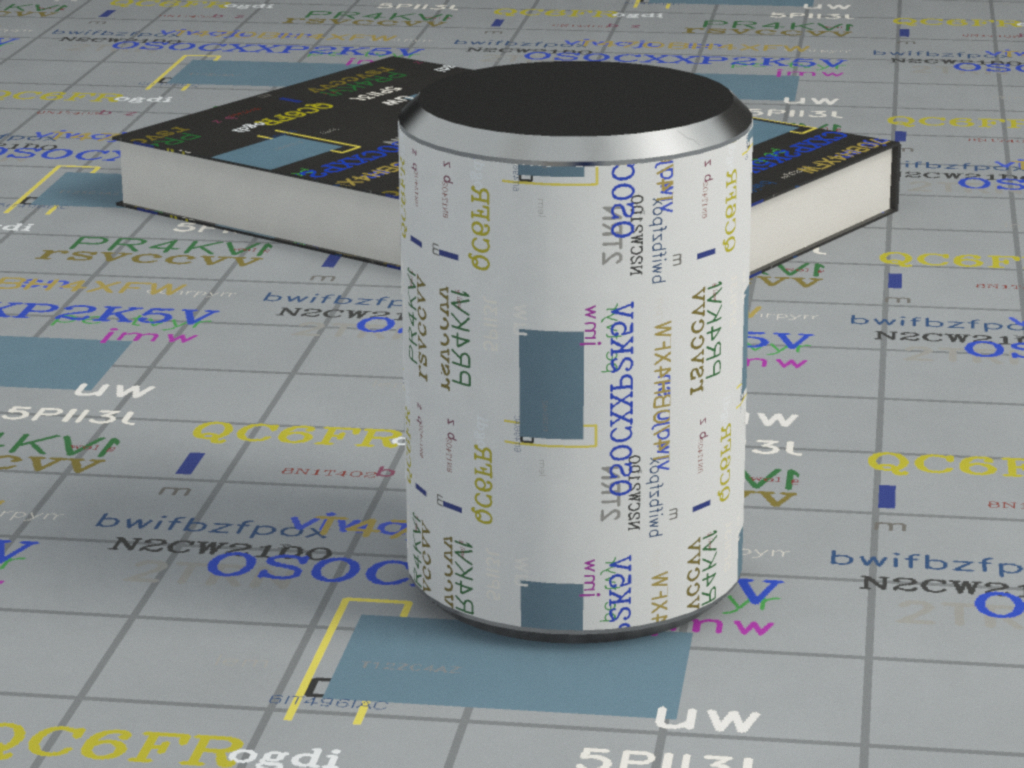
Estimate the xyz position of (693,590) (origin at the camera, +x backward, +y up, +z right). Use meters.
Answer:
(-0.571, -0.044, 0.038)

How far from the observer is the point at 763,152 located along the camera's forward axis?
0.854 meters

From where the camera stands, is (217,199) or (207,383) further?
(217,199)

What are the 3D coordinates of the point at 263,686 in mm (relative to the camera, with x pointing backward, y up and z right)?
(-551, -62, -51)

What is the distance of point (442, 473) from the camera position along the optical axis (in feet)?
1.856

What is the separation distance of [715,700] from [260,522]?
0.137 meters

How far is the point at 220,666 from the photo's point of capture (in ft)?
1.837

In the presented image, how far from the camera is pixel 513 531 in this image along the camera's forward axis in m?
0.559

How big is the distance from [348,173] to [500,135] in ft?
0.993

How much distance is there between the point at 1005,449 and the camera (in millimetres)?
673

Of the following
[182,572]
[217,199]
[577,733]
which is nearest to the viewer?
[577,733]

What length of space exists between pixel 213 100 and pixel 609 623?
0.501 metres

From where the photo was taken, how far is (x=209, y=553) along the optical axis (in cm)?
61.5

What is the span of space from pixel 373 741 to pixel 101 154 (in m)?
0.460

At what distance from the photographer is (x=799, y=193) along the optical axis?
0.824 metres

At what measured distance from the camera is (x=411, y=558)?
588 millimetres

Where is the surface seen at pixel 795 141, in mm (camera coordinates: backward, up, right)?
(-866, 78, 91)

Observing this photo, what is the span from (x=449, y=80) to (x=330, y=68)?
0.498 meters

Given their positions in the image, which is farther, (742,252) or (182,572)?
(182,572)

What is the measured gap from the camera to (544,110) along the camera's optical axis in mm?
552

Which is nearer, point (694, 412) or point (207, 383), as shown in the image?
point (694, 412)

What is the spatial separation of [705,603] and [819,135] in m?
0.330

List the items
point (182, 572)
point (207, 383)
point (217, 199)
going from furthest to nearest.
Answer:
point (217, 199) > point (207, 383) > point (182, 572)
